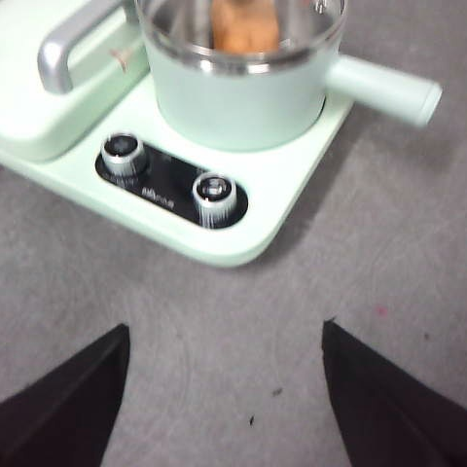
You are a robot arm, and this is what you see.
Getting the TCP in line with the potato takes 0.6in right and 3.8in up.
In the gripper's forward direction, the gap from the tips to the potato measures 10.1in.
